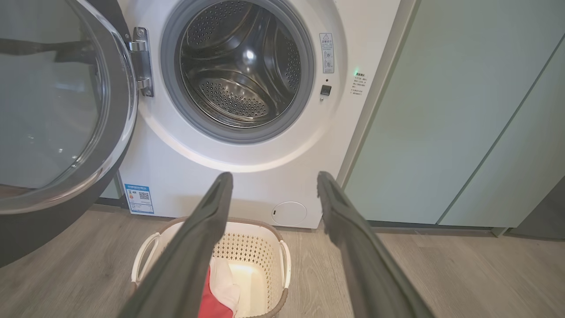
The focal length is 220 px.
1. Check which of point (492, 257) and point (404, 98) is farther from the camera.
point (492, 257)
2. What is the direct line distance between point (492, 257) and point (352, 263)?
113.5 centimeters
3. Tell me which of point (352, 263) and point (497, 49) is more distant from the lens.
point (497, 49)
